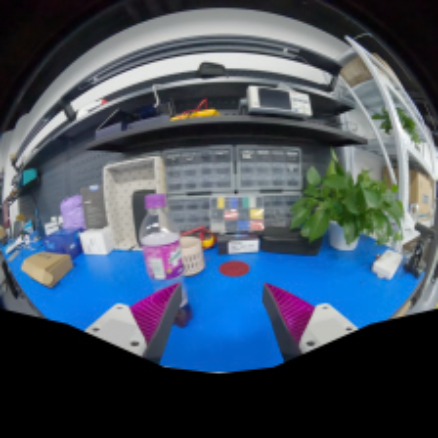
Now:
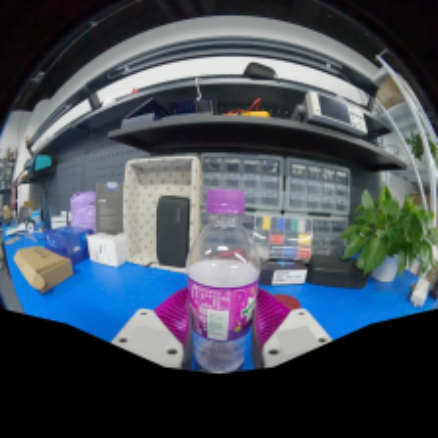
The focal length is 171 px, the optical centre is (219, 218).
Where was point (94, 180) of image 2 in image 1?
[78, 184]
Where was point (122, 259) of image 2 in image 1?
[109, 247]
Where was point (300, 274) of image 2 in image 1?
[252, 244]
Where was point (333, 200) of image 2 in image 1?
[284, 177]
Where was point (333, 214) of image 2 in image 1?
[285, 189]
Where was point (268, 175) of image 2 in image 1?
[220, 162]
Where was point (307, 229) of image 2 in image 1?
[259, 205]
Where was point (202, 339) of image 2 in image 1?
[153, 278]
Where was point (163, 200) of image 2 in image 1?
[136, 194]
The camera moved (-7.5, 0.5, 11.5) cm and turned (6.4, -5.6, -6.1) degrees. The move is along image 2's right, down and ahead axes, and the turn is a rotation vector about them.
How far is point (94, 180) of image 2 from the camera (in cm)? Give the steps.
Match in image 1: (78, 184)
Lens distortion: too large to triangulate
Depth by eye ≈ 79.8 cm
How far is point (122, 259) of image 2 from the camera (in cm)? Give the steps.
Match in image 1: (109, 247)
Lens distortion: too large to triangulate
Depth by eye ≈ 50.5 cm
